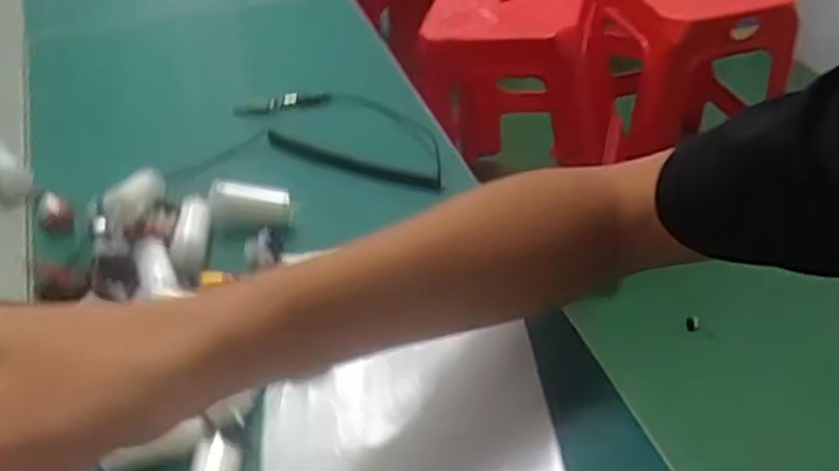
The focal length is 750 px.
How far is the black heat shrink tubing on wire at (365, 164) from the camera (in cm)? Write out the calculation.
Edges: (270, 141), (441, 176)
True span ≈ 12.9 cm
Span in pixels = √((441 - 270)² + (176 - 141)²) = 175 px
Depth = focal length · true span / span in pixels = 750 · 12.9 / 175 = 55.3 cm
